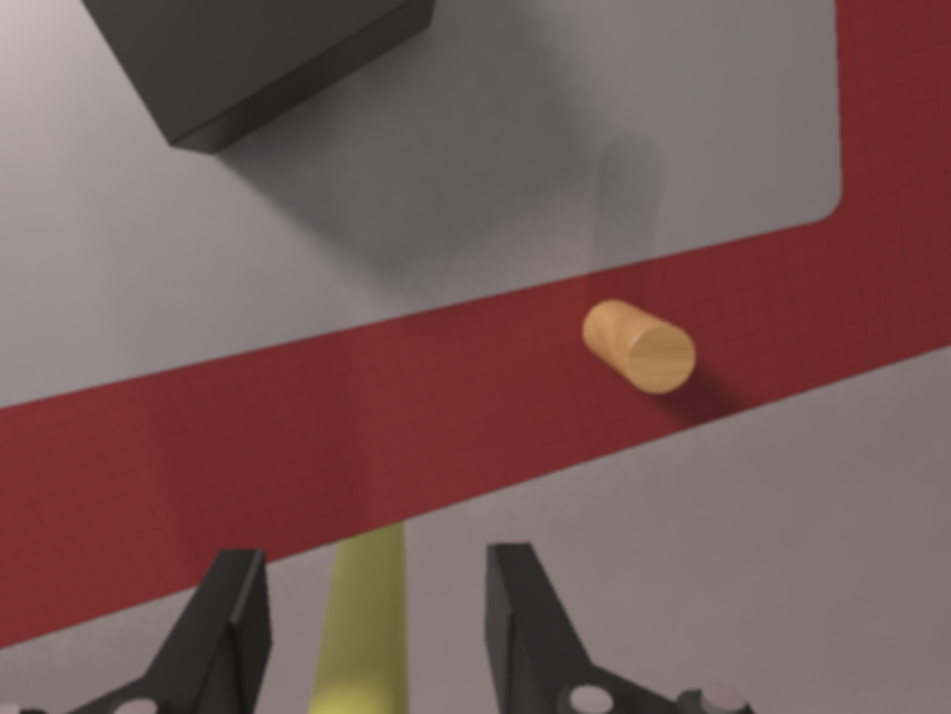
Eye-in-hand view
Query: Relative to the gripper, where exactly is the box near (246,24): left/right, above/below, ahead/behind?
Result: Left: 5.2 cm; up: 12.8 cm; forward: 18.8 cm
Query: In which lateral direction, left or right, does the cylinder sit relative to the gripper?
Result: Right
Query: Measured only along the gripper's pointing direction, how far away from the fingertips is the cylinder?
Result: Around 18.4 cm
